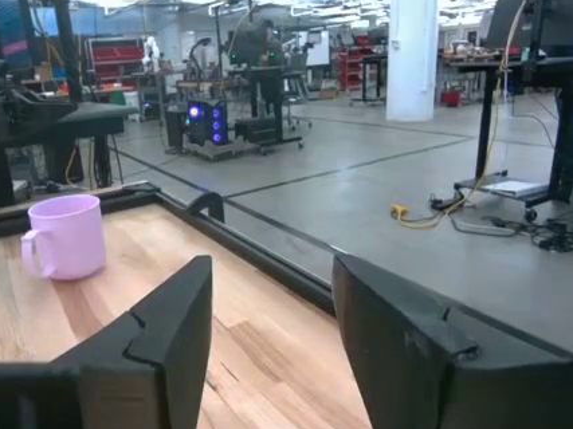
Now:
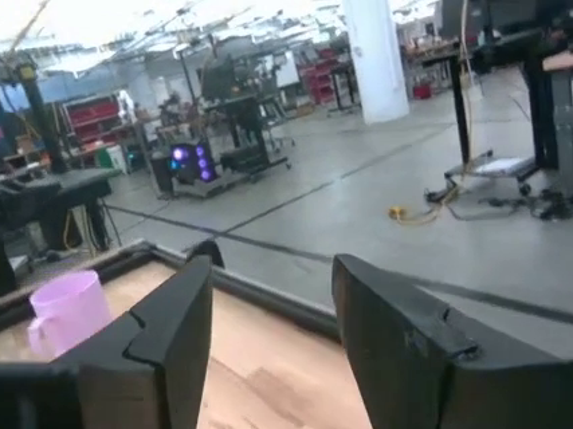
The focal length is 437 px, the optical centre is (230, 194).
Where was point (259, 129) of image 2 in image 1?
[279, 103]
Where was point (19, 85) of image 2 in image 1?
[50, 6]
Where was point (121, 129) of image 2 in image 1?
[142, 76]
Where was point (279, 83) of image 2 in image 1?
[309, 62]
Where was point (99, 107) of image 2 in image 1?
[124, 49]
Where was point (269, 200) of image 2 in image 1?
[274, 175]
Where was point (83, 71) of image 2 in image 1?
[115, 9]
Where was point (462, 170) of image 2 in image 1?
[472, 184]
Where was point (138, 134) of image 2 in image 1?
[158, 85]
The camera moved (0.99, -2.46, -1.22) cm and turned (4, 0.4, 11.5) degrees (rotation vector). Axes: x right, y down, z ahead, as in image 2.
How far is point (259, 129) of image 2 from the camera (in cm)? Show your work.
Same point in image 1: (279, 103)
Lens distortion: small
With the camera's turn undone = (279, 103) rotated by (-4, -0.4, -11.5) degrees = (259, 127)
Disparity in y = 127 - 129 = -2 px, too small to triangulate
Estimated depth ≈ 501.6 cm
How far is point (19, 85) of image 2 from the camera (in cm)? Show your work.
Same point in image 1: (50, 6)
Lens distortion: small
With the camera's turn undone = (50, 6) rotated by (-4, -0.4, -11.5) degrees = (21, 79)
Disparity in y = 79 - 85 = -6 px, too small to triangulate
Estimated depth ≈ 147.9 cm
